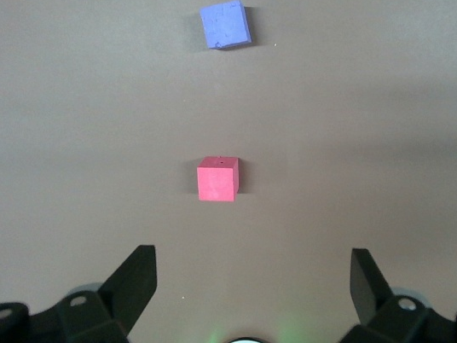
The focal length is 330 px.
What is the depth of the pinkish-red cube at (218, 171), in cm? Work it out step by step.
True size ≈ 7.8 cm
Edge pixels: (218, 156), (218, 200)
Apparent size = 200 − 156 = 44 px
Depth = focal length × true size / apparent size = 330 × 7.8 / 44 = 58.5 cm
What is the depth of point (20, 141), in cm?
60.4
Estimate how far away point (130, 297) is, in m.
0.126
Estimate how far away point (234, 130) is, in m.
0.585
